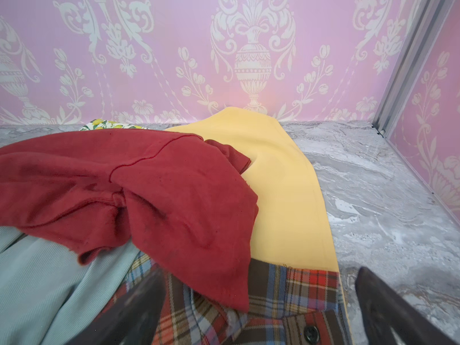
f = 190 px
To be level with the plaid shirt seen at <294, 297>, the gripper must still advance 5.5 cm.
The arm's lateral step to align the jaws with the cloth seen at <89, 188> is 15.6 cm left.
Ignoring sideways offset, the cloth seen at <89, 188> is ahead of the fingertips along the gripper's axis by 9.3 cm.
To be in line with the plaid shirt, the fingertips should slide 3.7 cm right.
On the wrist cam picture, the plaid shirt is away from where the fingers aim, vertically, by 10.5 cm down.
